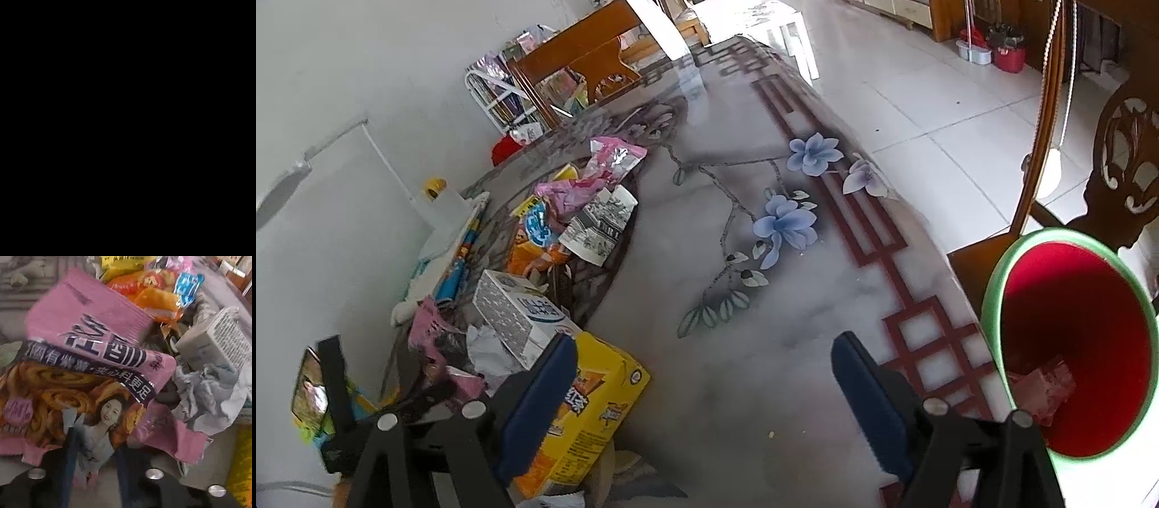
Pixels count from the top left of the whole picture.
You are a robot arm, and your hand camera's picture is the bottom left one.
Operator: The large pink snack bag at pixel (82, 359) vs the white carton at pixel (224, 345): is the first one nearer the camera? Return a boolean.
Robot: true
Operator: Point (2, 427) vs point (126, 484): is the first one farther from the camera? Return a boolean.
Robot: true
Operator: Find which of point (69, 437) and point (194, 403) lies farther from the camera.
Robot: Farther: point (194, 403)
